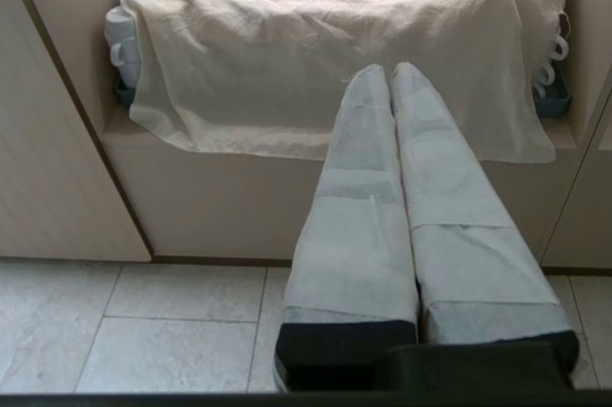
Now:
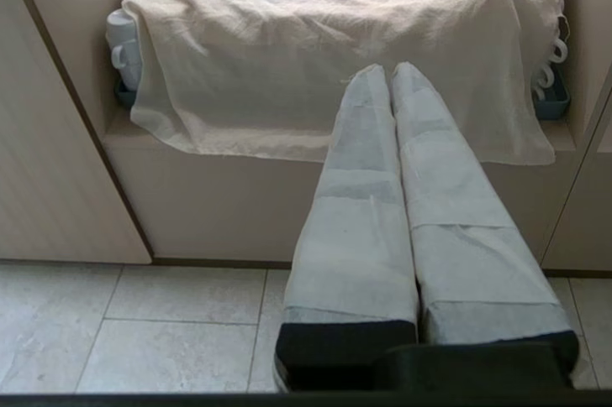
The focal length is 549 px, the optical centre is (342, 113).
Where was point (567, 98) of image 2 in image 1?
[568, 96]
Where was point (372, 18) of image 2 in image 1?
[372, 15]
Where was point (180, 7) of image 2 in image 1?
[179, 4]
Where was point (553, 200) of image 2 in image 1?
[554, 198]
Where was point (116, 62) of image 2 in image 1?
[115, 60]
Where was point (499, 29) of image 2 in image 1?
[500, 27]
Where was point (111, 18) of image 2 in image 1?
[110, 16]
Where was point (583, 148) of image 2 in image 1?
[584, 146]
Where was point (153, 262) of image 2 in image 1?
[153, 260]
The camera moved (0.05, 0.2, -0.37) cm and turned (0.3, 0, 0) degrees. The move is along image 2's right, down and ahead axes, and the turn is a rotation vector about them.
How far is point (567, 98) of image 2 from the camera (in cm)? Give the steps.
Match in image 1: (568, 96)
Lens distortion: small
Corrected for the turn = (568, 96) rotated by (-0.3, 0, 0) degrees = (568, 99)
Disparity in x = 568 − 567 = 1 px, too small to triangulate
Depth ≈ 92.8 cm
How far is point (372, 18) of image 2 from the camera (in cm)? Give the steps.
Match in image 1: (372, 15)
Lens distortion: small
Corrected for the turn = (372, 15) rotated by (-0.3, 0, 0) degrees = (372, 18)
Disparity in x = 372 − 372 = 0 px, too small to triangulate
Depth ≈ 88.5 cm
